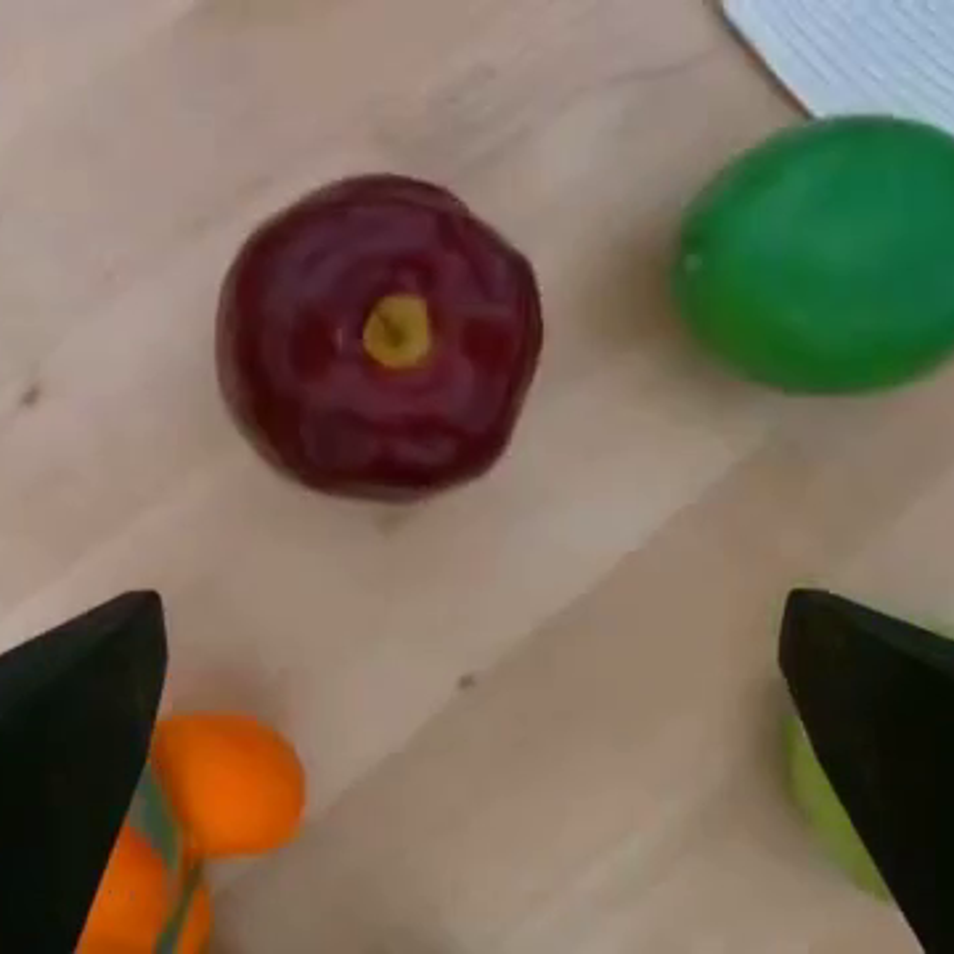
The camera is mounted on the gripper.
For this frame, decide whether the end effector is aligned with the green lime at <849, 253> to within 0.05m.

No.

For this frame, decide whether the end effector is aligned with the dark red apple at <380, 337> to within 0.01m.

No.

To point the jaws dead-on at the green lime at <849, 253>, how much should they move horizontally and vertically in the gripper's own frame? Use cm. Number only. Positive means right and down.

(9.1, -3.9)

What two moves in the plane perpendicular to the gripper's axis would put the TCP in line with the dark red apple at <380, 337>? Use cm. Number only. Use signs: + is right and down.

(-1.2, -2.8)

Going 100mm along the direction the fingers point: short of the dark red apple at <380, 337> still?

No.

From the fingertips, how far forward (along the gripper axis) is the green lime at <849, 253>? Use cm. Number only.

9.9

